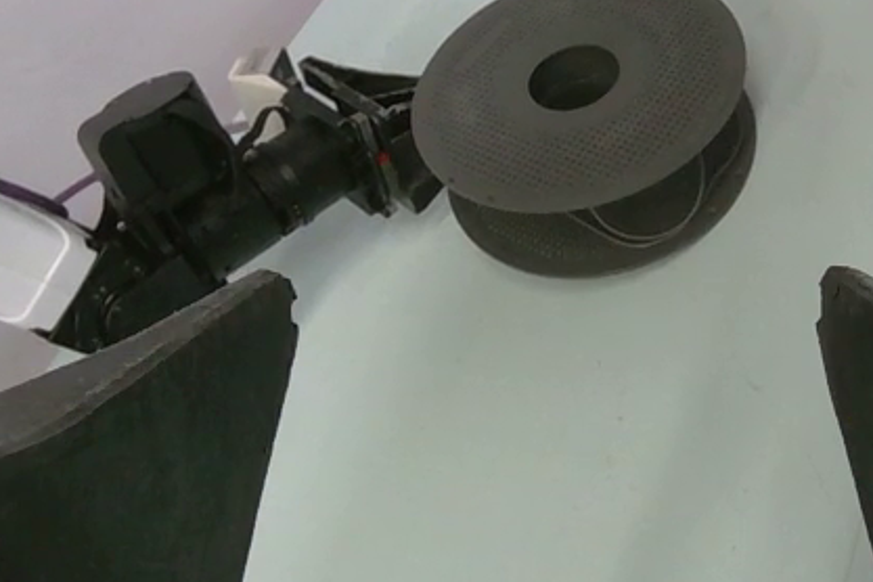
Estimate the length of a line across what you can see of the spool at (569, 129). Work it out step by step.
Actual size ≈ 18.5 cm
Opposite edges: (436, 174), (744, 71)
Apparent size = √((744 - 436)² + (174 - 71)²) = 325 px
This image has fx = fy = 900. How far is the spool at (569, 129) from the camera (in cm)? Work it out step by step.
Depth = focal length × actual size / apparent size = 900 × 18.5 / 325 = 51.2 cm
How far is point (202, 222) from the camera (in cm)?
51.1
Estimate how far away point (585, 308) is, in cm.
53.0
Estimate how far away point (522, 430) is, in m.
0.50
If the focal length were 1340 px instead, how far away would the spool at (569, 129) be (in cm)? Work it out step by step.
Depth = focal length × actual size / apparent size = 1340 × 18.5 / 325 = 76.3 cm
